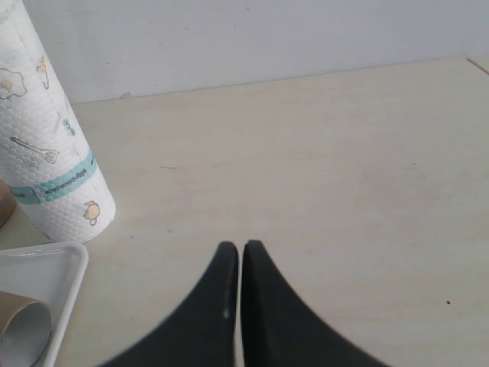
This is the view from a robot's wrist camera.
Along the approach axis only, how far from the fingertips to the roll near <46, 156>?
About 218 millimeters.
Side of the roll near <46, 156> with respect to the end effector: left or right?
Left.
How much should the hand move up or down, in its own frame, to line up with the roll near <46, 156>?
Down by 36 millimeters.
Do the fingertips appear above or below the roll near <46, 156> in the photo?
Below.
